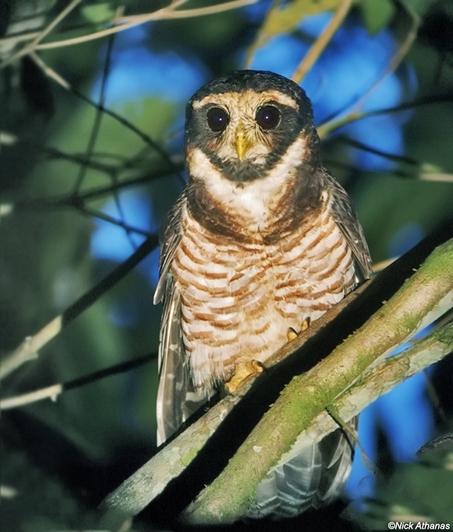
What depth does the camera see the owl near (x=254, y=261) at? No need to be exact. approximately 747 mm
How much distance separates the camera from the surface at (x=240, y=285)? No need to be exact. approximately 753 mm
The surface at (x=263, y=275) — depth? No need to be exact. approximately 751 mm
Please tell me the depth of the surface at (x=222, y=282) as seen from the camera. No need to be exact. approximately 756 mm
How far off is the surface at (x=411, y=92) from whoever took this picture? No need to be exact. approximately 768 mm
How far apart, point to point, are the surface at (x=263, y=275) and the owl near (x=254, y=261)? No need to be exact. approximately 15 mm
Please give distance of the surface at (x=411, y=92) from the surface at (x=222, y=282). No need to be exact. approximately 237 mm
